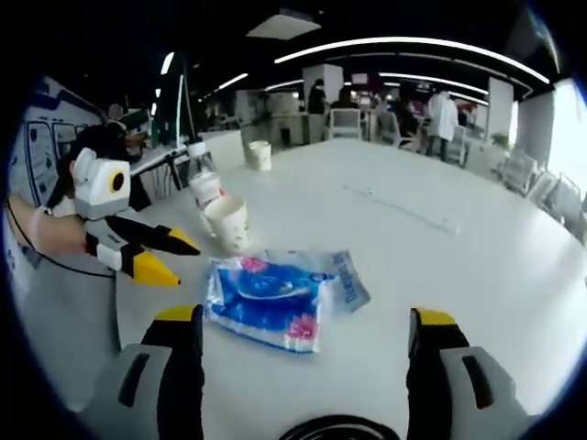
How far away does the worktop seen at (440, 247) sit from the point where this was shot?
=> 0.28 meters
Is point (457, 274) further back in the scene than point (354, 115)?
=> no
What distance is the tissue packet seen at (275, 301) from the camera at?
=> 0.21 meters
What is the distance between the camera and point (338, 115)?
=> 2.41 meters
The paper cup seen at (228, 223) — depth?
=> 0.27 meters
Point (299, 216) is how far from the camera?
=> 0.39 meters
